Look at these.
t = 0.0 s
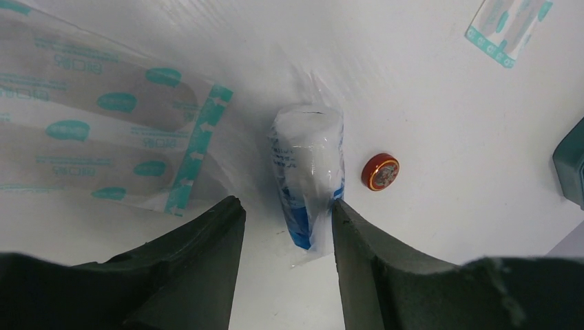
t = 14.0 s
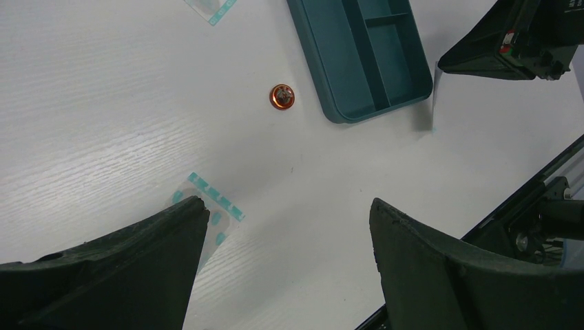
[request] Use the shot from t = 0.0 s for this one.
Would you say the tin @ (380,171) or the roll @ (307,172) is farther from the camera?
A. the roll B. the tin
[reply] B
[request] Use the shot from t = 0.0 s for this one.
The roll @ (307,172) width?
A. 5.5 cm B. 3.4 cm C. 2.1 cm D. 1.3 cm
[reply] B
